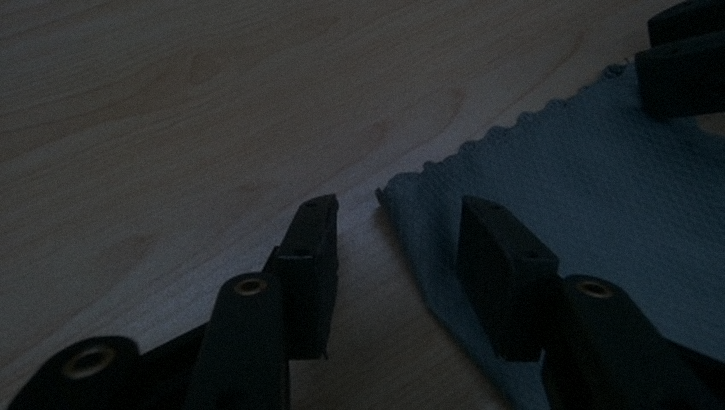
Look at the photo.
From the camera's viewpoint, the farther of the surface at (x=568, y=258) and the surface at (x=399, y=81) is the surface at (x=399, y=81).
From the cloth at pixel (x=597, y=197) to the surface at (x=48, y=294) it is 7 inches.
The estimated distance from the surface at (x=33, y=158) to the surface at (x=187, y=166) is 2 inches.
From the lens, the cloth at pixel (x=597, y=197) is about 5 inches away.
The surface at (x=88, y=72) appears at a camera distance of 5 inches.
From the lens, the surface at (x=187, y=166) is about 5 inches away.
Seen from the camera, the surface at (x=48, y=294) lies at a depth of 4 inches.
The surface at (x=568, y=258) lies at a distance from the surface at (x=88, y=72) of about 7 inches.
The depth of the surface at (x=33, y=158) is 5 inches.
